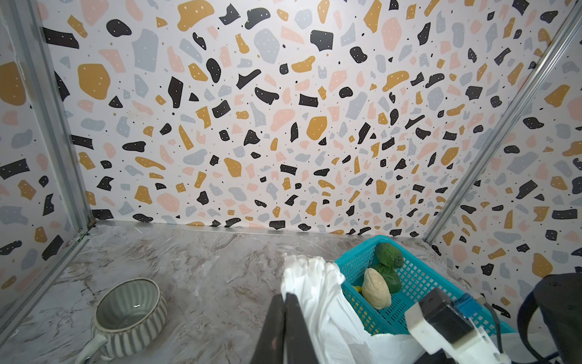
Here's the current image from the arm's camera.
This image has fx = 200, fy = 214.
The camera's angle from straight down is 65 deg.
